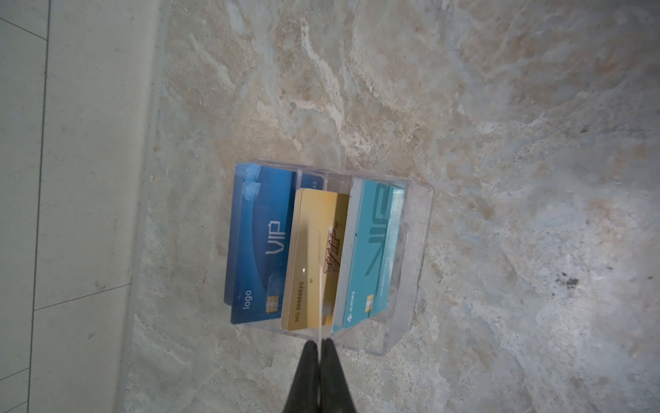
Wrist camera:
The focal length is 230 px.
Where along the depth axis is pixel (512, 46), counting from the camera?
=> 0.151 m.
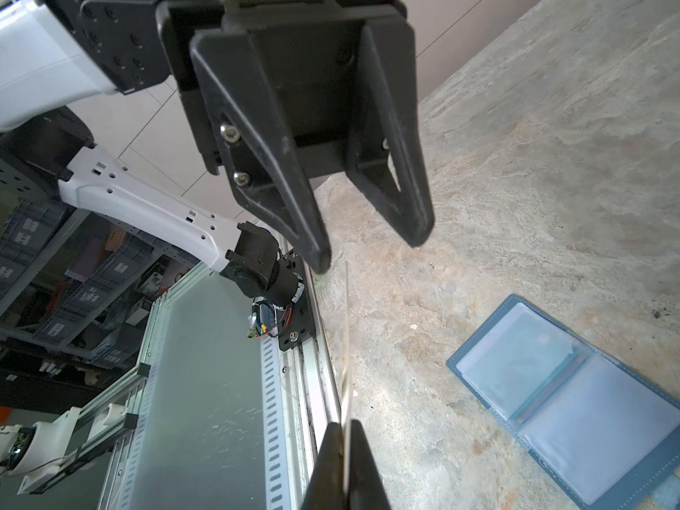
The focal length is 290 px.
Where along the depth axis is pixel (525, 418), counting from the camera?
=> 0.248 m.
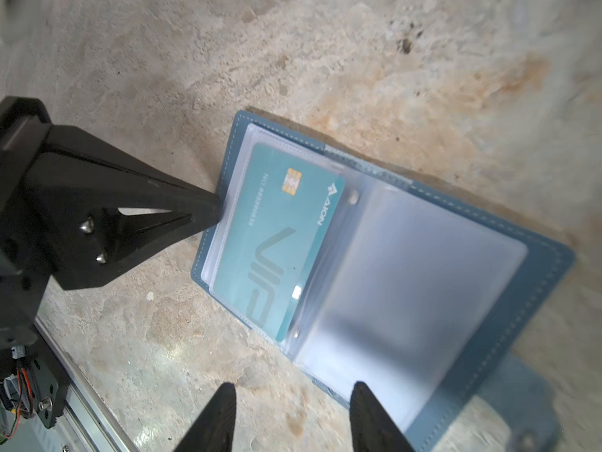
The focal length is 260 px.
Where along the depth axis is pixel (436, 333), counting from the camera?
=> 0.110 m.
